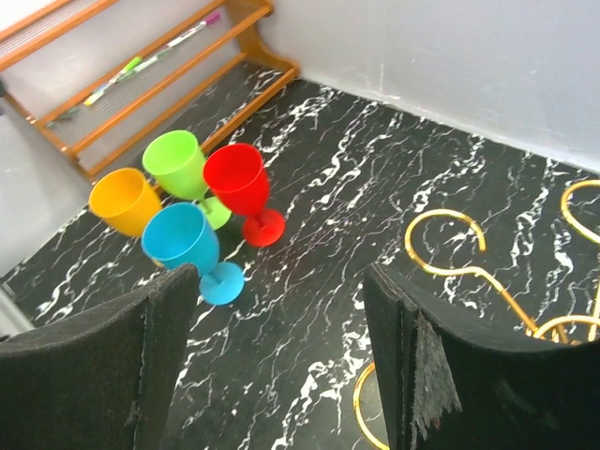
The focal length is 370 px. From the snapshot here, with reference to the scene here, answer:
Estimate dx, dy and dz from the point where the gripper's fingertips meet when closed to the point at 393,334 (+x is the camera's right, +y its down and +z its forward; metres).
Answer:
(0.037, 0.017, -0.033)

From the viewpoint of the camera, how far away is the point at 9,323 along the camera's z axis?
0.627 m

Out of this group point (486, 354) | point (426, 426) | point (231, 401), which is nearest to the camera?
point (486, 354)

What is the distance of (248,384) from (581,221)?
0.541 metres

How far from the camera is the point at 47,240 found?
2.334 feet

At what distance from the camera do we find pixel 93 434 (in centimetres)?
7.6

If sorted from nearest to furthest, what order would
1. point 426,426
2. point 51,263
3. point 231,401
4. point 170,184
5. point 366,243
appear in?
point 426,426 < point 231,401 < point 170,184 < point 366,243 < point 51,263

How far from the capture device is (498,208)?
1.898 ft

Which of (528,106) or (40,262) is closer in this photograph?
(528,106)

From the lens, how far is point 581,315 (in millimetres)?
477

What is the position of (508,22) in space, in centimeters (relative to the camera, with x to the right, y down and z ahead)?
(29.8, -29.6, 52.2)

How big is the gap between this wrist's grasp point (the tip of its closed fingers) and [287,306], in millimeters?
418

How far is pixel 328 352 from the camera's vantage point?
1.674 feet

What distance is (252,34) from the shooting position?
0.832 meters

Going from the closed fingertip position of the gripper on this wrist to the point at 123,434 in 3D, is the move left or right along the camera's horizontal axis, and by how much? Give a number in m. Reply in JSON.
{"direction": "left", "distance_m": 0.035}

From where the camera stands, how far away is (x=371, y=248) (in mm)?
581

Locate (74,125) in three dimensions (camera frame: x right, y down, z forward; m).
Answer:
(-0.403, -0.184, 0.650)

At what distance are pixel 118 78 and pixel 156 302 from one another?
704mm

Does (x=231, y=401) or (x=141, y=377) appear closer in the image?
(x=141, y=377)

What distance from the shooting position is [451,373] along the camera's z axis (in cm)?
7.5

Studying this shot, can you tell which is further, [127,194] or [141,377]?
[127,194]

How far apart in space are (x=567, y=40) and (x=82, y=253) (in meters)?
0.844

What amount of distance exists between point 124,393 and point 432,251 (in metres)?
0.531

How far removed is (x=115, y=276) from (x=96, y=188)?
0.184 m

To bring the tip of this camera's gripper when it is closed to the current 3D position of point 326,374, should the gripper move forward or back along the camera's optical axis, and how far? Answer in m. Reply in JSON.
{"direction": "forward", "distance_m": 0.346}

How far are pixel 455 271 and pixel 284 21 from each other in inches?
23.85

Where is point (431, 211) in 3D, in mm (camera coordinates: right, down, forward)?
(212, -28, 596)
